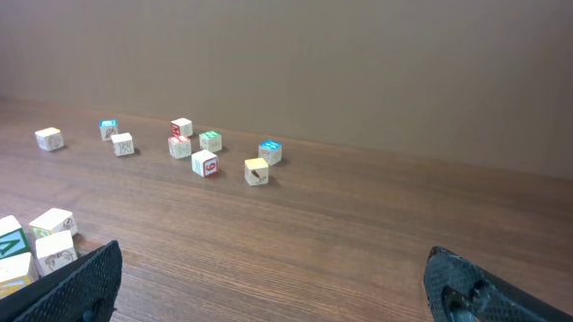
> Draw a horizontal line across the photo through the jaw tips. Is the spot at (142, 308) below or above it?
below
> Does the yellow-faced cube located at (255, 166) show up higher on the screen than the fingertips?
yep
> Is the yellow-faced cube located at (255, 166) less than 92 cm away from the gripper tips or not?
yep
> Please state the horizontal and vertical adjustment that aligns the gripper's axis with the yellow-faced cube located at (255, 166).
left: 3.0 cm, then down: 15.4 cm
